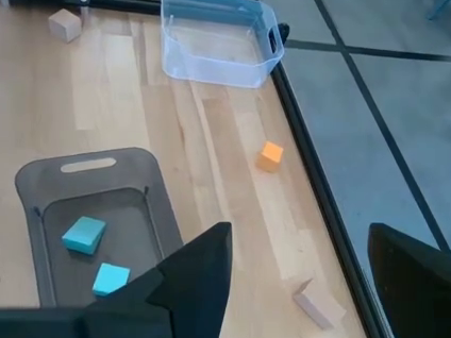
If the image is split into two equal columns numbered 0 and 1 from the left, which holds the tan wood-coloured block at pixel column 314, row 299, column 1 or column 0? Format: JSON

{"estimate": "column 1"}

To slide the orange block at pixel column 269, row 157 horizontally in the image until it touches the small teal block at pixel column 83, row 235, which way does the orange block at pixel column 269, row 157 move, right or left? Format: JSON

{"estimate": "left"}

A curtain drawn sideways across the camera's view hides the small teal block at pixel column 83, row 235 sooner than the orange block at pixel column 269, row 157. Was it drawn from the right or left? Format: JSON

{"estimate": "left"}

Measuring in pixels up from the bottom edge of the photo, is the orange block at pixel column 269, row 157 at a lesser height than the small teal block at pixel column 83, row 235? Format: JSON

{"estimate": "no"}

